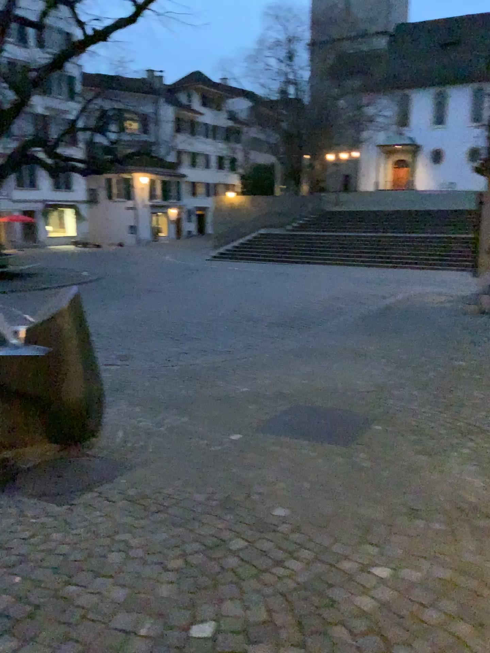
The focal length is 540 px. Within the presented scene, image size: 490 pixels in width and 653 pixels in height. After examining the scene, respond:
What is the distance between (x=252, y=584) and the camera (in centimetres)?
225

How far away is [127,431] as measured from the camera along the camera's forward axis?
14.4 ft

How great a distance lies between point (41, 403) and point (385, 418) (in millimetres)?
2692

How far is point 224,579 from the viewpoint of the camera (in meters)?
2.29

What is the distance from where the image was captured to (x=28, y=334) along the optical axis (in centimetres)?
401

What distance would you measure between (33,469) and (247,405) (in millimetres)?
1950

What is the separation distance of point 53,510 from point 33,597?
0.85 metres

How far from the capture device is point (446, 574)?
91.0 inches

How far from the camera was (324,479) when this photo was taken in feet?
11.0

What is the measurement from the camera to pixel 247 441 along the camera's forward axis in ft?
13.4

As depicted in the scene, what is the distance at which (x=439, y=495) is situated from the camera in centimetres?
308

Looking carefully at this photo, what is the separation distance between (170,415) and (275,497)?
184 centimetres

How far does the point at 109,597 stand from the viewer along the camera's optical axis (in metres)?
2.16

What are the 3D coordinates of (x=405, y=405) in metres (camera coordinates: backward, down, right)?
(-4.72, 0.75, 1.41)

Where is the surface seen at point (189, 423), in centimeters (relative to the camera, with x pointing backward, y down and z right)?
(-454, 87, -46)

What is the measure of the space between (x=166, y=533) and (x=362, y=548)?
95 centimetres

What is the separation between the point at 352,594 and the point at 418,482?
124 cm

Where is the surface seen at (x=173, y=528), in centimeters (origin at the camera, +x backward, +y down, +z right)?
(-273, 105, -35)
